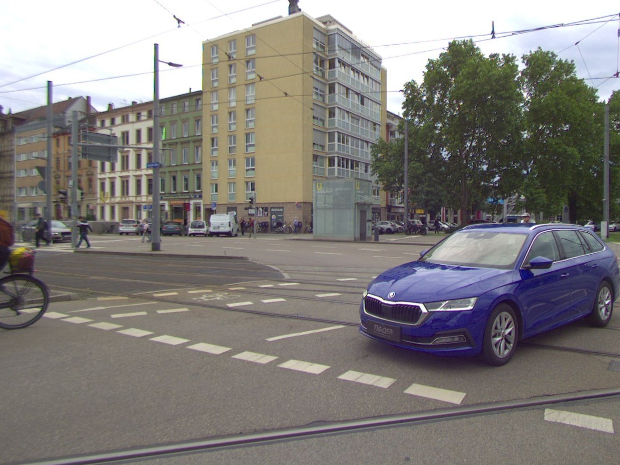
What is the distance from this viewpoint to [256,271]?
13641 millimetres

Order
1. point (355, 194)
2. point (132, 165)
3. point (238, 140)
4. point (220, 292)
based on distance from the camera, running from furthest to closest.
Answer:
point (132, 165) → point (238, 140) → point (355, 194) → point (220, 292)

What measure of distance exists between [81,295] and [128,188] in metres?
59.1

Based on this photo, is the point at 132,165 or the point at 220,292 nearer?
the point at 220,292

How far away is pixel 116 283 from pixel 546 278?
32.3ft

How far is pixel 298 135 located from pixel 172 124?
21.1m

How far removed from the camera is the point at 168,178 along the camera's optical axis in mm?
59453

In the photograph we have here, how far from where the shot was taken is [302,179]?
4656cm

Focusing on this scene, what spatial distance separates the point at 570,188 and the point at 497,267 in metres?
48.6

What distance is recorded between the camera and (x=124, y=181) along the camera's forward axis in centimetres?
6501

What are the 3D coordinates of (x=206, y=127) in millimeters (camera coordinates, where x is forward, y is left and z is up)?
(54843, 12600, 12437)

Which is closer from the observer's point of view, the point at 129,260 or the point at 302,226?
the point at 129,260

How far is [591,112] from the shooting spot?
139 ft

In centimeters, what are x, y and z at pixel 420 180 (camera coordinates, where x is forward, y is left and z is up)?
(4458, -1151, 516)

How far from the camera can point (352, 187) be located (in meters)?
29.9

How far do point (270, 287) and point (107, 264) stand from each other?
9181 mm

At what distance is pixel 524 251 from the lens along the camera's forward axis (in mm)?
5112

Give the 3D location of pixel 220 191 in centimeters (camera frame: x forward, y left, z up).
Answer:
(5362, 1059, 473)

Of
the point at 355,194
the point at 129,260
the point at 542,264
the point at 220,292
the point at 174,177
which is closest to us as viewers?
the point at 542,264

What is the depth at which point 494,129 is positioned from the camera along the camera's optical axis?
39830 millimetres

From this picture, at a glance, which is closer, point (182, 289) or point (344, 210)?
point (182, 289)

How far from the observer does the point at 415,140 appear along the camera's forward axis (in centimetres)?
4518

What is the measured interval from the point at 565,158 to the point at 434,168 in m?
12.6
